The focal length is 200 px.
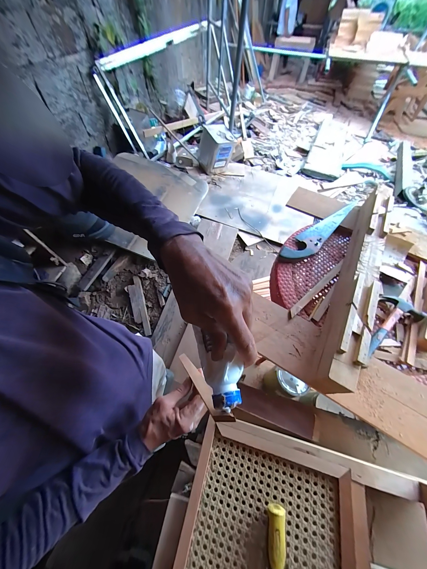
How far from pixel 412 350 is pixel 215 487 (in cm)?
58.1

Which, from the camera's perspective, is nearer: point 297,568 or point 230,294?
point 230,294

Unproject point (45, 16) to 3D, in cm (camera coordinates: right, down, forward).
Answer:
(-105.1, -167.1, 122.4)

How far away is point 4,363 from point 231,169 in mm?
2344

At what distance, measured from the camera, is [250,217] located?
5.407 ft

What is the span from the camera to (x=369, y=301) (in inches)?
17.40

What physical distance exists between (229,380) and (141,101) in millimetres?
2913

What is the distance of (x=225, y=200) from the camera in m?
1.74

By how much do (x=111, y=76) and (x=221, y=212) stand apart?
1.57 meters

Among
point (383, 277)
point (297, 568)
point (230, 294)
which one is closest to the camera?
point (230, 294)

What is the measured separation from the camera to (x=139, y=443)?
0.32 meters

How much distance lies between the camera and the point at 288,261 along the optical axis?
64.6cm

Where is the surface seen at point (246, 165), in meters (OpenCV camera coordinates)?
(0.379, -1.356, 2.224)

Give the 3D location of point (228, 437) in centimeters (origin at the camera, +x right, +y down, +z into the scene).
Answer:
(3.4, 34.2, 43.8)

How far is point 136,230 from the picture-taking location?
0.29 metres

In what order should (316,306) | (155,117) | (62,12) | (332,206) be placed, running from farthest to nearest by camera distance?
(155,117) > (62,12) > (332,206) > (316,306)

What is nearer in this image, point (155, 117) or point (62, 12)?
point (62, 12)

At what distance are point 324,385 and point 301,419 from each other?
127 mm

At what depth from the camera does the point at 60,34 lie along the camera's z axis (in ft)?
4.37

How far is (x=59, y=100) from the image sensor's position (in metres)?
1.43

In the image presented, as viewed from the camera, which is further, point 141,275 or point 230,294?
point 141,275

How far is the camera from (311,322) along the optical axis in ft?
1.75

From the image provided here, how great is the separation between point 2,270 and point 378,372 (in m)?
0.70
